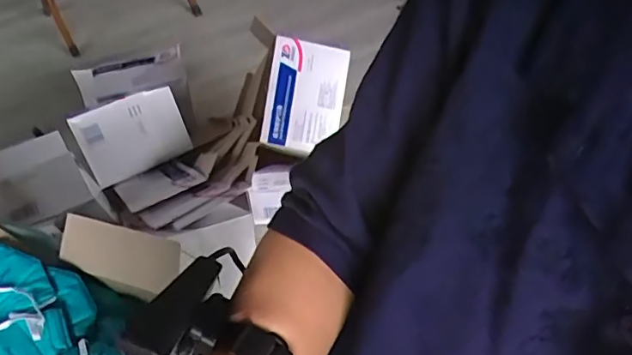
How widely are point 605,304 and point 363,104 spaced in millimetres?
165

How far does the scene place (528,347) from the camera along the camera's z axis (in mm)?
248

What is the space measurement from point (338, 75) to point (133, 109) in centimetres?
47.8

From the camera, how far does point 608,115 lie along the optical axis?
0.19 m

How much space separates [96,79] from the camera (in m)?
1.45

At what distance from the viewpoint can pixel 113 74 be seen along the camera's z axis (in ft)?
4.98

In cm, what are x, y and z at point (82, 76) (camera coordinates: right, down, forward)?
(-60.7, -26.3, 141.9)

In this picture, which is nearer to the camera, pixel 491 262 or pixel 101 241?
pixel 491 262

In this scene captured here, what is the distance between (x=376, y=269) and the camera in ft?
1.04

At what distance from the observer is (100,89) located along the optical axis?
1514 mm

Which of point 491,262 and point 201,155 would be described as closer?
point 491,262

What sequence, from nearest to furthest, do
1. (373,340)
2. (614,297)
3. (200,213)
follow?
1. (614,297)
2. (373,340)
3. (200,213)

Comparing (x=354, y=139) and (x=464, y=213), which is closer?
(x=464, y=213)

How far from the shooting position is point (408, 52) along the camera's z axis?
0.28 metres

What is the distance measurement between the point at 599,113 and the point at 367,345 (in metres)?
0.18

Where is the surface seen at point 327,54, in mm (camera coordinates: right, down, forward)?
(28, -301, 1332)

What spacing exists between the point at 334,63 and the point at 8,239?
0.85 metres

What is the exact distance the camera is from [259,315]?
1.039 feet

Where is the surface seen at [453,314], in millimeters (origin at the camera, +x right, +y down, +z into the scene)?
(68, 67, 269)

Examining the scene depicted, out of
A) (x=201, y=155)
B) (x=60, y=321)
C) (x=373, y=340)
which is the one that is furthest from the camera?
(x=201, y=155)

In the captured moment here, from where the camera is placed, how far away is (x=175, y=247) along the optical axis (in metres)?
0.66

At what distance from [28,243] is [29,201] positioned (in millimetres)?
383
